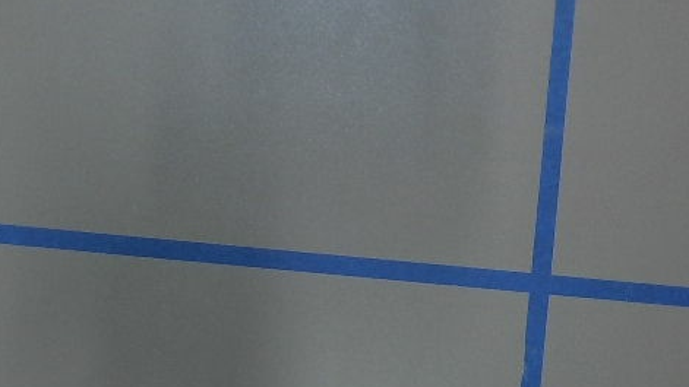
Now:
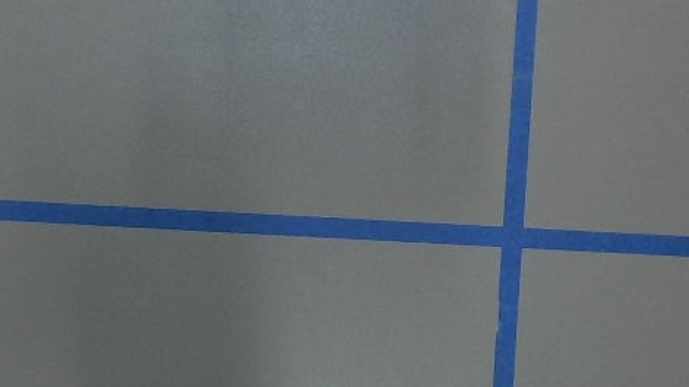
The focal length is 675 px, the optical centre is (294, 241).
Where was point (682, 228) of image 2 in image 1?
out of view
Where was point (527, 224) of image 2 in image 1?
[555, 271]
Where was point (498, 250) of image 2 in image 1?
[525, 295]
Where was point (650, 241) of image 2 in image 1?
[673, 292]
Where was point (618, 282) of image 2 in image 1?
[641, 331]
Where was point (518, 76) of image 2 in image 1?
[550, 129]
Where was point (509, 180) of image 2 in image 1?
[538, 228]
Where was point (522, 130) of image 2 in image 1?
[553, 181]
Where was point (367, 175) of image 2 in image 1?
[402, 219]
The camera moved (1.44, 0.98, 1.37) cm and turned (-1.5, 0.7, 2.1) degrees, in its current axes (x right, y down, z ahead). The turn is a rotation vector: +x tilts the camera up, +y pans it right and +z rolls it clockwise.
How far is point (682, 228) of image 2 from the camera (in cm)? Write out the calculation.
In image 1: out of view, so can't triangulate
Depth: about 33.0 cm
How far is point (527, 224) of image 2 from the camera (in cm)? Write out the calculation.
In image 1: (555, 271)
Lens distortion: small
Without the rotation = (555, 271) rotated by (1.5, -0.7, -2.1) degrees = (546, 244)
Disparity in y = 244 - 224 = 20 px
Pixels from centre = 244 - 241 = 3 px
Depth = (focal length * move down - pixels from centre * move ahead) / disparity = (675 * 0.98 - 3 * 1.37) / 20 = (661.5 - 4.11) / 20 = 657.39 / 20 = 32.9 cm
